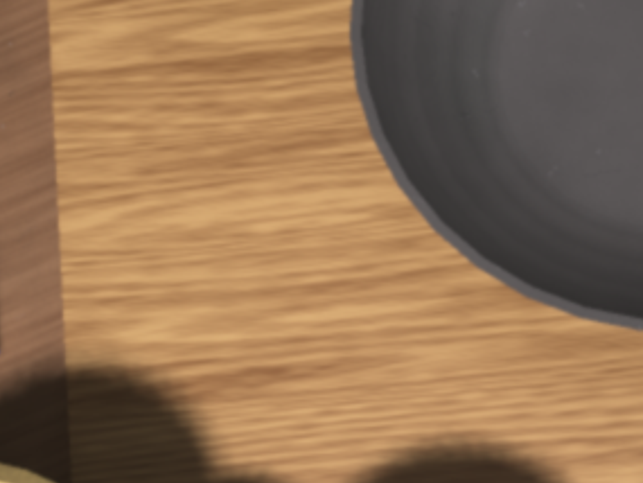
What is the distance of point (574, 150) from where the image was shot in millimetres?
460

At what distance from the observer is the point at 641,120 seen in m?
0.46

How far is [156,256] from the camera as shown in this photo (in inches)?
18.46

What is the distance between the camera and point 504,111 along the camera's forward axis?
0.47 m
